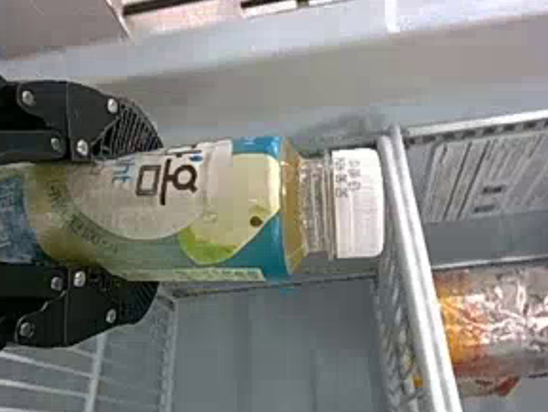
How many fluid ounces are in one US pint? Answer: There are 16 US fluid ounces in one US pint.
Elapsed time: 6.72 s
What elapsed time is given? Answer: The elapsed time is 6.72 s.
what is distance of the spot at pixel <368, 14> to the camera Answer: around 9.1 inches
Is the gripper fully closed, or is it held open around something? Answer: It is held partly open, with its fingers closed around a bottle.
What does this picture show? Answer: A black gripper holds a white-capped plastic drink bottle with a blue, green and cream label above a light grey bin with white wire dividers.
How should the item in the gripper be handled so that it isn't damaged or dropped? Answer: Hold it firmly around its body without squeezing too hard, since plastic can dent.
